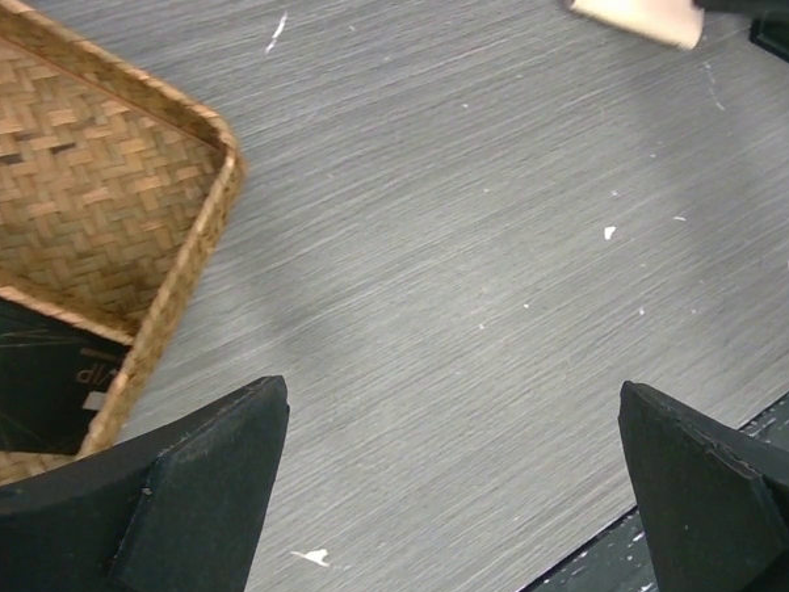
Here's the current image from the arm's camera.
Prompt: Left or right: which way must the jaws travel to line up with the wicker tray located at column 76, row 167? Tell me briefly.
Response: Should be left.

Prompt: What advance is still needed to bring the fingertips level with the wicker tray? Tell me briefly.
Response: Looks like 5.8 in.

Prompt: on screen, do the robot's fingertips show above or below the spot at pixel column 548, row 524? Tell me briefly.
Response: In the frame, the robot's fingertips are above the spot at pixel column 548, row 524.

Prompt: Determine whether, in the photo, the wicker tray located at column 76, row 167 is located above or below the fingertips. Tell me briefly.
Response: The wicker tray located at column 76, row 167 appears above the fingertips in the photo.

